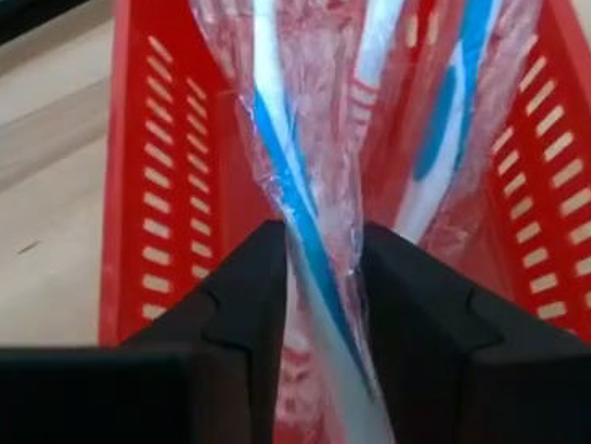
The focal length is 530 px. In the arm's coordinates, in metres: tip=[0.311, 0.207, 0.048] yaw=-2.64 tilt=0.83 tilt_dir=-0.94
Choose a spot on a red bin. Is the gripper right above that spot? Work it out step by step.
Red bin: at (157, 169)
Spot straight below the gripper: (323, 248)
Error right in the image: about -0.043 m
Error up in the image: about 0.028 m
Image right, in the arm's axes = (cos(yaw), sin(yaw)) = (cos(-2.64), sin(-2.64)) = (-0.877, -0.481)
Image up, in the arm's axes = (-sin(yaw), cos(yaw)) = (0.481, -0.877)
Move = error right * image right + error up * image up = -0.043 * (-0.877, -0.481) + 0.028 * (0.481, -0.877) = (0.051, -0.004) m
Goal = tip + move = (0.311, 0.207) + (0.051, -0.004) = (0.362, 0.203) m
Length of the move = sqrt(0.051^2 + (-0.004)^2) = 0.051 m
Lined up (within 0.02 m)? 0.051 >= 0.02, so no
